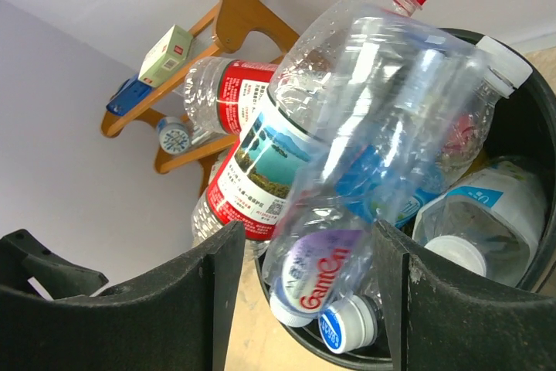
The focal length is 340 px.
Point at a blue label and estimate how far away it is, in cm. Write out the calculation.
Position in the image: (488, 196)
Edge pixels: (453, 190), (497, 200)
Span in the image = √((497 − 453)² + (200 − 190)²) = 45 px
Real span ≈ 2.4 cm
Distance = focal length × real span ÷ span in the image = 340 × 2.4 ÷ 45 = 18.1 cm
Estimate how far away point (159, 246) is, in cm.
88.1
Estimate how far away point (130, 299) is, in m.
0.063
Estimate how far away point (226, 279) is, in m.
0.116
